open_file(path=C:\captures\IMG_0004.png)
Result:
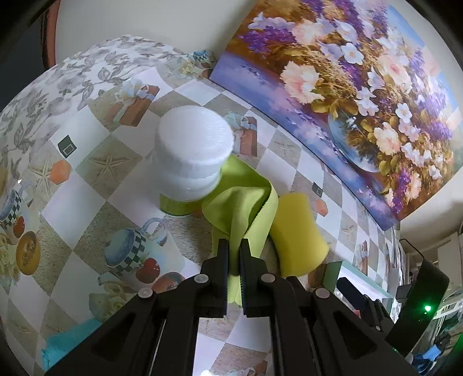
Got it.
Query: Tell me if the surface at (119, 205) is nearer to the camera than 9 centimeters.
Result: No
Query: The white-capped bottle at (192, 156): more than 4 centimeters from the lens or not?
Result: Yes
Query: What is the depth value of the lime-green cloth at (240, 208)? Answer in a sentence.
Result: The lime-green cloth at (240, 208) sits about 11.8 centimeters away.
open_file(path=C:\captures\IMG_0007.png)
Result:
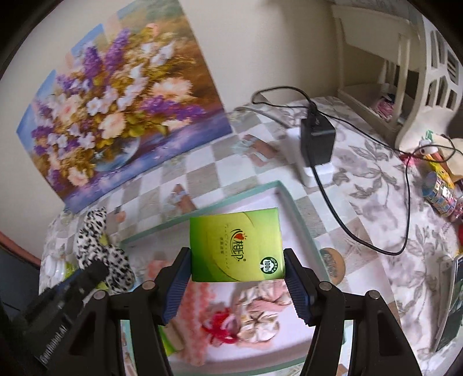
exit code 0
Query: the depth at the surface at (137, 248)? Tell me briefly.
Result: 28.2 centimeters from the camera.
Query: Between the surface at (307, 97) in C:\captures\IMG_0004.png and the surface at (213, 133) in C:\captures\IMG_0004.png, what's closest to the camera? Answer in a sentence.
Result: The surface at (213, 133) in C:\captures\IMG_0004.png is nearer.
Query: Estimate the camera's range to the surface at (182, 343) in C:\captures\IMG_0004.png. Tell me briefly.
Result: 4.0 centimeters from the camera.
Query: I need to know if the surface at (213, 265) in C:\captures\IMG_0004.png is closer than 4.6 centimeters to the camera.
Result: No
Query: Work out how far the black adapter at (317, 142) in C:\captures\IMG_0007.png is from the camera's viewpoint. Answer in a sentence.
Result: Its depth is about 19.8 centimeters.
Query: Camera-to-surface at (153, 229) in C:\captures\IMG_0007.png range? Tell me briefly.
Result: Roughly 26.6 centimeters.
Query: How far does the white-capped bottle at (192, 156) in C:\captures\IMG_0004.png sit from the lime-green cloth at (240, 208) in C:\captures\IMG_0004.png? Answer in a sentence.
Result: I get 4.7 centimeters.
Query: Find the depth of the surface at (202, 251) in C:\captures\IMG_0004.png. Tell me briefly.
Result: 17.7 centimeters.
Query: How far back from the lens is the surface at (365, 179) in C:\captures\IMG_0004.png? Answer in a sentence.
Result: I'd say 30.8 centimeters.
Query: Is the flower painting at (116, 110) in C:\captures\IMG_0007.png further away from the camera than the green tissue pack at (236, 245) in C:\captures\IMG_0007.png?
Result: Yes
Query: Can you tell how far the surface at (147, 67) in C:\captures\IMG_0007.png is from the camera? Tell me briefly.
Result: Approximately 24.1 centimeters.
